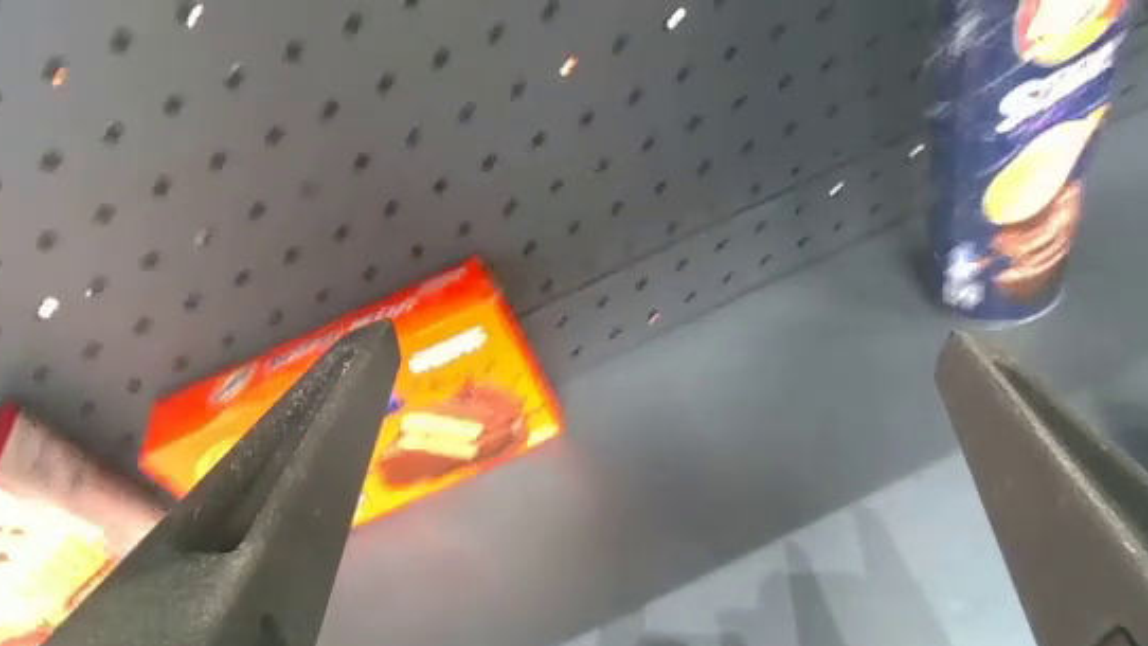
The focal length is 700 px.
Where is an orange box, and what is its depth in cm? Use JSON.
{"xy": [473, 414], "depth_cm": 35.0}
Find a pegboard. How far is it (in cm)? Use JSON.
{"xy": [223, 162], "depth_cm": 27.7}
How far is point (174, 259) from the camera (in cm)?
29.2
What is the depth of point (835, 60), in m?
0.34
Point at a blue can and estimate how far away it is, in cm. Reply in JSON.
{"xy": [1024, 56], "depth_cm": 25.4}
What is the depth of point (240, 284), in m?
0.31
